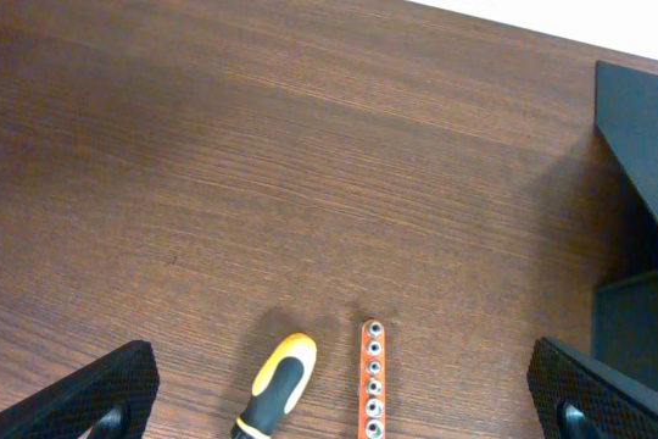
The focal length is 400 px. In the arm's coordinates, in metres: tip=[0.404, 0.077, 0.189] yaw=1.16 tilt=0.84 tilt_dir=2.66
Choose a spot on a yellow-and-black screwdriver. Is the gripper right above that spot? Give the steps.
Yellow-and-black screwdriver: pixel (286, 371)
Going straight down, the gripper lands at: (324, 371)
Error right in the image ≈ -0.024 m
Error up in the image ≈ -0.001 m
Image right, in the arm's axes = (cos(yaw), sin(yaw)) = (cos(1.16), sin(1.16)) = (0.399, 0.917)
Image up, in the arm's axes = (-sin(yaw), cos(yaw)) = (-0.917, 0.399)
Move = error right · image right + error up · image up = -0.024 · (0.399, 0.917) + (-0.001) · (-0.917, 0.399) = (-0.009, -0.022) m
Target = tip + move = (0.404, 0.077) + (-0.009, -0.022) = (0.395, 0.055) m
Distance to move = √((-0.009)² + (-0.022)²) = 0.024 m
Lined up (within 0.02 m)? 0.024 ≥ 0.02, so no
